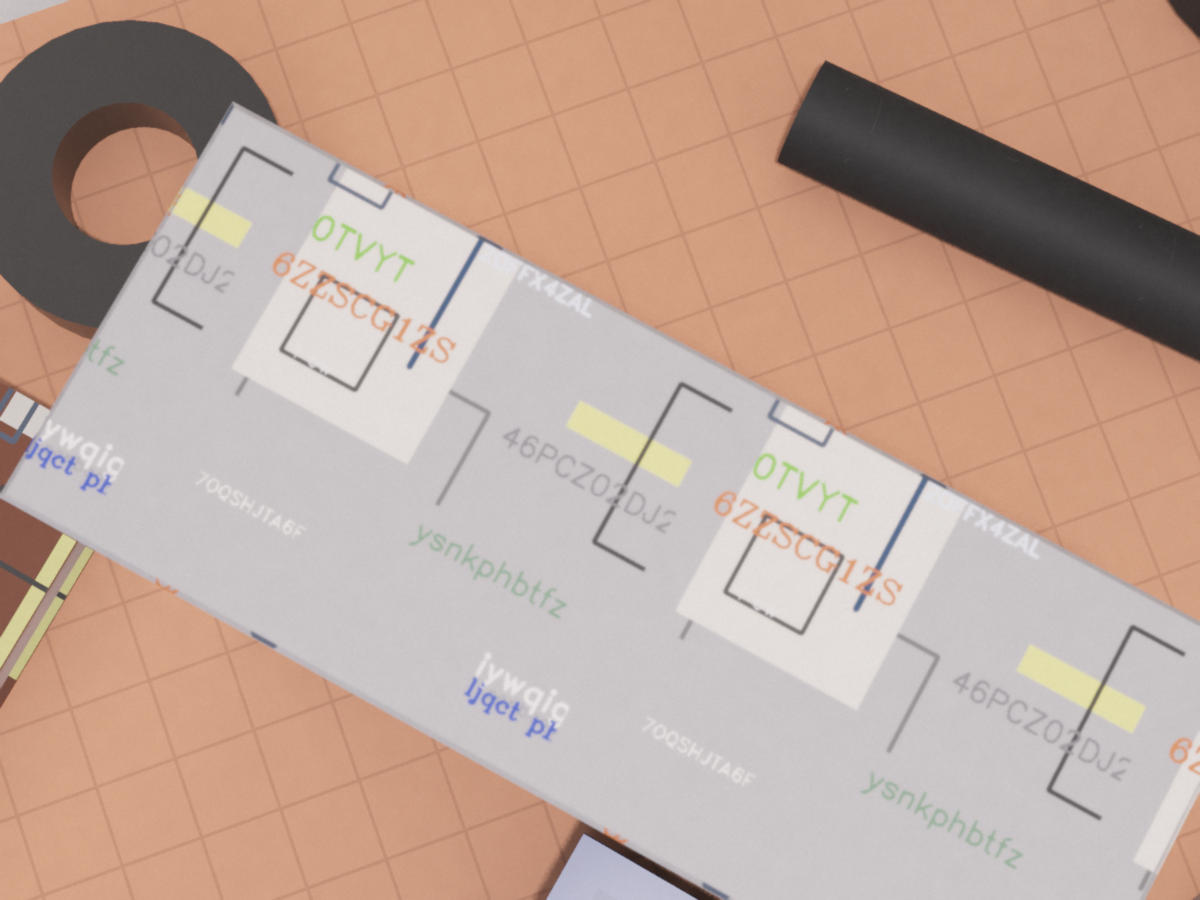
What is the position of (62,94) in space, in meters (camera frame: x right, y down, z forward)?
(-0.118, -0.078, 0.526)

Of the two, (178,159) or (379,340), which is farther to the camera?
(178,159)

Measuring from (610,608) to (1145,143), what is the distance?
0.27 metres

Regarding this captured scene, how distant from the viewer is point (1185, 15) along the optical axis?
542mm

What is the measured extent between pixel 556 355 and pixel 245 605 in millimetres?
53

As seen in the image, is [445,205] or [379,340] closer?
[379,340]

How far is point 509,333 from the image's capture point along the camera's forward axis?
323 millimetres

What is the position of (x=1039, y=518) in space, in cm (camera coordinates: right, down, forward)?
(9.7, 1.5, 53.1)

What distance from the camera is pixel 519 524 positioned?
1.047 feet

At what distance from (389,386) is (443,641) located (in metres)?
0.04

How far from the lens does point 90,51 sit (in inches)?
20.76

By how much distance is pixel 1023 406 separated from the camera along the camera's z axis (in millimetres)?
535

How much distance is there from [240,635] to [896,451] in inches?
5.93

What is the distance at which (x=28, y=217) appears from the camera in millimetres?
522

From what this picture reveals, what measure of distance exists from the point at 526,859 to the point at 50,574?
0.390 feet

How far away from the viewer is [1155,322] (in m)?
0.52

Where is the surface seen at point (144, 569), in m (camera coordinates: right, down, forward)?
(-0.060, 0.016, 0.318)

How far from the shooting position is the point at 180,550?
1.045 ft

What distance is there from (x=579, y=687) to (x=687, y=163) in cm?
24.8

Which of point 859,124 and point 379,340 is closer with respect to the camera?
point 379,340

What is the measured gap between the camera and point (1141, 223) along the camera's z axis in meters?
0.52
